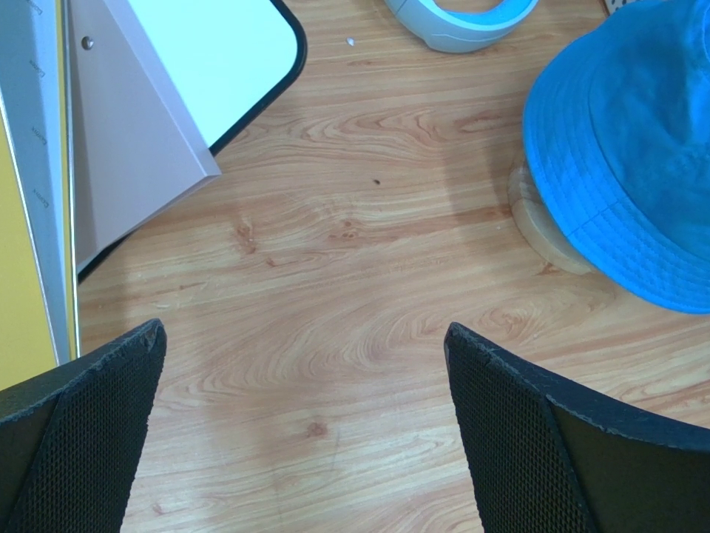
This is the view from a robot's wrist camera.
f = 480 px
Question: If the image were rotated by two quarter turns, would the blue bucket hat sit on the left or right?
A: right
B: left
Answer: B

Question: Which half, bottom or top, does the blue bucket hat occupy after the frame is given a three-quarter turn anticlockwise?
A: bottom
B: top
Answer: A

